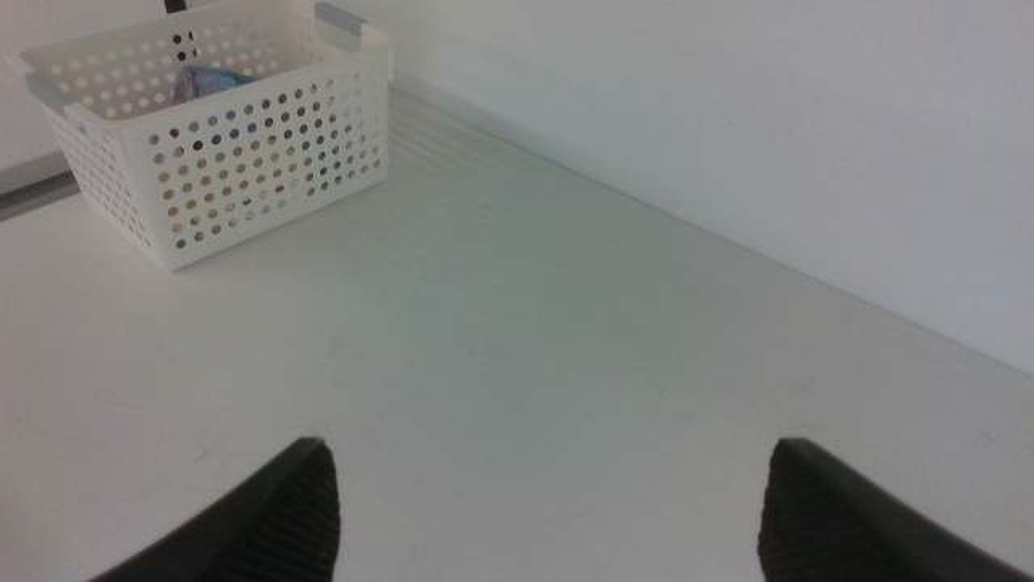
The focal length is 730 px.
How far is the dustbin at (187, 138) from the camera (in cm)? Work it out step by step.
Real size ≈ 27.0 cm
Edge pixels: (72, 166), (388, 90)
Size in the image = √((388 - 72)² + (166 - 90)²) = 325 px
Distance = focal length · real size / size in the image = 730 · 27.0 / 325 = 60.6 cm
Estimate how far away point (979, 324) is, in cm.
58.0
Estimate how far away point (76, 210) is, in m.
0.691
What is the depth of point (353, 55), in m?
0.614
